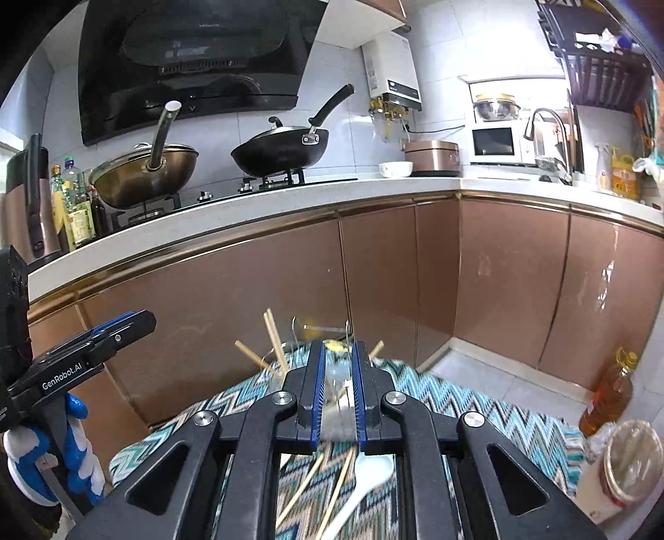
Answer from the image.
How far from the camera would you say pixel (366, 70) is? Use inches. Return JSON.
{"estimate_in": 43.0}

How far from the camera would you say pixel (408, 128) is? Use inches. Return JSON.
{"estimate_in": 54.9}

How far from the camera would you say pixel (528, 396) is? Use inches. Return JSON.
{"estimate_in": 30.0}

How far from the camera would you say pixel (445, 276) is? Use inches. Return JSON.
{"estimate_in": 36.6}

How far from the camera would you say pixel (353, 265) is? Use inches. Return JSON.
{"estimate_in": 24.7}

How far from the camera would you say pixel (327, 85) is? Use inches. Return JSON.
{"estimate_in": 40.6}

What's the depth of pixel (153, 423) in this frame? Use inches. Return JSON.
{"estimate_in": 15.1}

